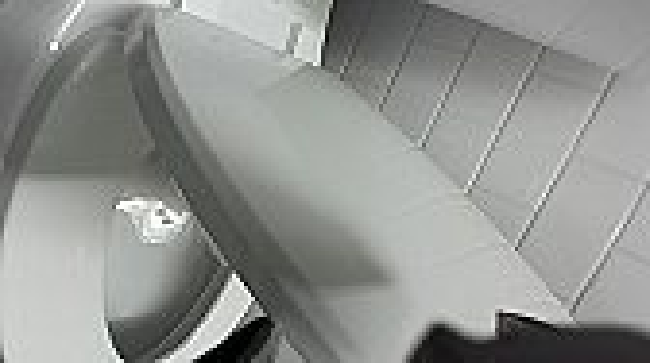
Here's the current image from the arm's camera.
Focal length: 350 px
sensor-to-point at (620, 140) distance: 44 cm
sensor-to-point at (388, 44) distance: 58 cm
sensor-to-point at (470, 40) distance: 52 cm
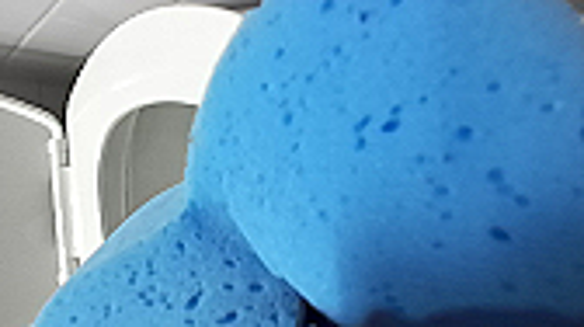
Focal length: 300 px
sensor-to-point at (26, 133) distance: 42 cm
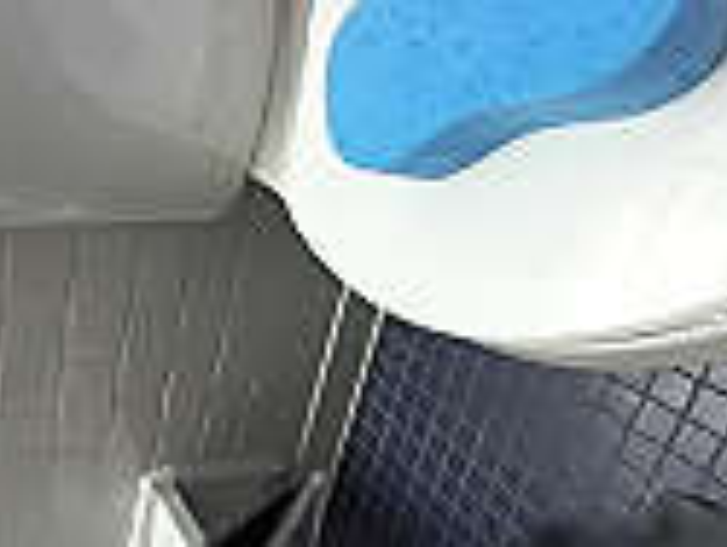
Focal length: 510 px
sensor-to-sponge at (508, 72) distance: 26 cm
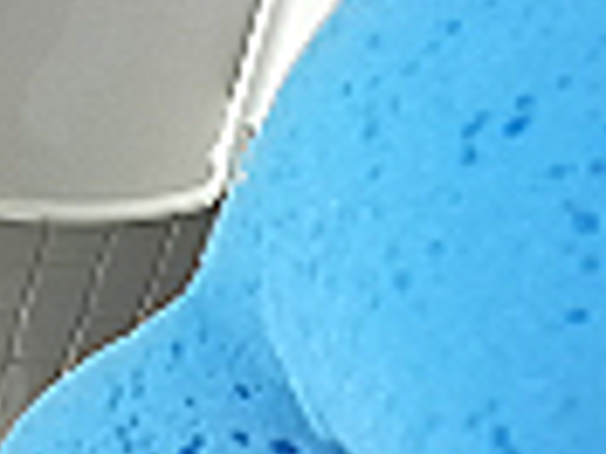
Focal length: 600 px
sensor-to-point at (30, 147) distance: 48 cm
